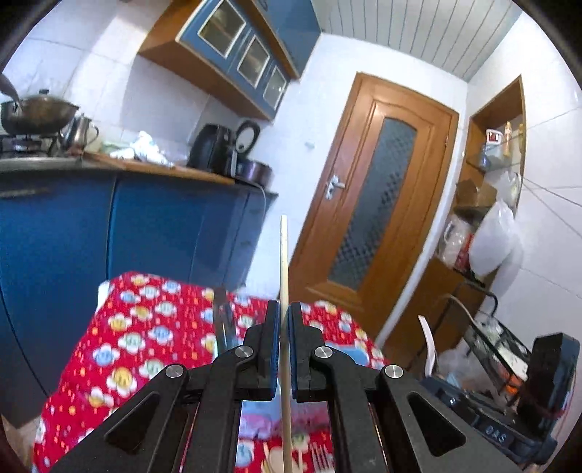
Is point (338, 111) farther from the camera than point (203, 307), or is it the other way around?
Point (338, 111).
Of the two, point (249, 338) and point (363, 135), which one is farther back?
Point (363, 135).
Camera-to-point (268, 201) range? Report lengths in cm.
163 centimetres.
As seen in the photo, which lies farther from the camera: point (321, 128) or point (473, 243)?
Point (321, 128).
